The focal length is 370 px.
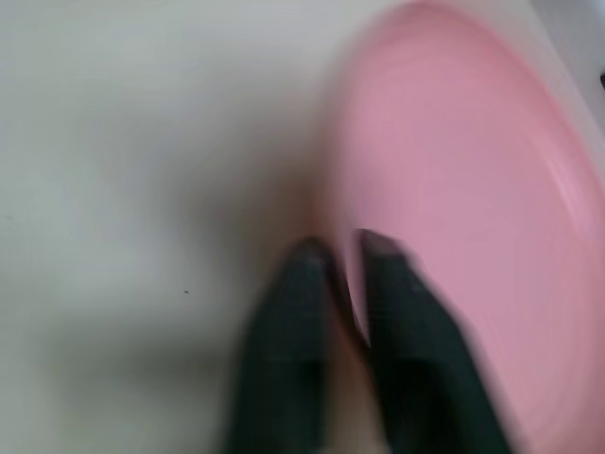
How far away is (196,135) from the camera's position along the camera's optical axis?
0.375 feet

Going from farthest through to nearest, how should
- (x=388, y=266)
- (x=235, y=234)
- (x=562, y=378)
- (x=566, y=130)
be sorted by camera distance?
1. (x=566, y=130)
2. (x=562, y=378)
3. (x=235, y=234)
4. (x=388, y=266)

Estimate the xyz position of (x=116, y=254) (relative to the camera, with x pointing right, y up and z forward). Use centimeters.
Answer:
(-4.5, -0.7, 9.3)

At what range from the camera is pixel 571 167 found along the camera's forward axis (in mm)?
214

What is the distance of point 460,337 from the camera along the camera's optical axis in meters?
0.067

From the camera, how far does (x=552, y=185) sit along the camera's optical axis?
0.658 ft

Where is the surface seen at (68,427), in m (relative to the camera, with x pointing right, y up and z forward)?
(-0.048, -0.042, 0.078)

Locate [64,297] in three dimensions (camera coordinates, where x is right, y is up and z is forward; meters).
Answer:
(-0.053, -0.016, 0.084)

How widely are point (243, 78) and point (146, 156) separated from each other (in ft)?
0.154

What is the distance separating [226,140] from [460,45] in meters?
0.125

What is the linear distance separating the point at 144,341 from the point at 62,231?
0.033 meters

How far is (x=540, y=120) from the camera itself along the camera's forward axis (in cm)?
20.6

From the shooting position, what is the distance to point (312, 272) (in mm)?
76

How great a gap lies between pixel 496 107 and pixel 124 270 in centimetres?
18.2

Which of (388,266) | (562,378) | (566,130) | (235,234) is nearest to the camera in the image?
(388,266)

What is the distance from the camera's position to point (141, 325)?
9.1 cm

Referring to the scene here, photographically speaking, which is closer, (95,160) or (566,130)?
(95,160)

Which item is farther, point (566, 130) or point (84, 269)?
point (566, 130)

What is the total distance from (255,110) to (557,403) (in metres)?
0.171

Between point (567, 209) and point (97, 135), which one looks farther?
point (567, 209)

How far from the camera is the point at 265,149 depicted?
123 millimetres

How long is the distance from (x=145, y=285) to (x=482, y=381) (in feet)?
0.254

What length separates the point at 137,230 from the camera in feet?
0.319
